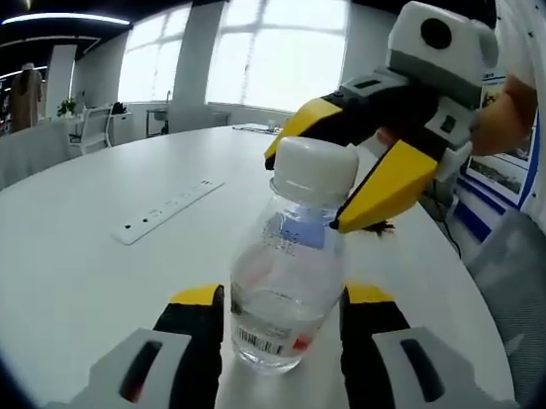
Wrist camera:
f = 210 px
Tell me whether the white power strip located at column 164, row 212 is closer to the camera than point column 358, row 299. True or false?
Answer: false
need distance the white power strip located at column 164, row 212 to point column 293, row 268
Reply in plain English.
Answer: In the real scene, the white power strip located at column 164, row 212 and point column 293, row 268 are separated by 32.0 centimeters, point to point.
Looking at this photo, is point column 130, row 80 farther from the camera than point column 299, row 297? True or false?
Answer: true
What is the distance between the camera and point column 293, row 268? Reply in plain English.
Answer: The camera sees point column 293, row 268 at a depth of 7.6 centimeters.
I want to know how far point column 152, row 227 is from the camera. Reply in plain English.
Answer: The distance from the camera to point column 152, row 227 is 28.5 centimeters.
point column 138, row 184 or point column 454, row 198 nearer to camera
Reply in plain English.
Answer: Depth-wise, of point column 138, row 184 and point column 454, row 198, the nearer is point column 138, row 184.
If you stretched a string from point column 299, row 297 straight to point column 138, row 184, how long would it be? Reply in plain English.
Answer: The direct distance between point column 299, row 297 and point column 138, row 184 works out to 46.6 centimeters.
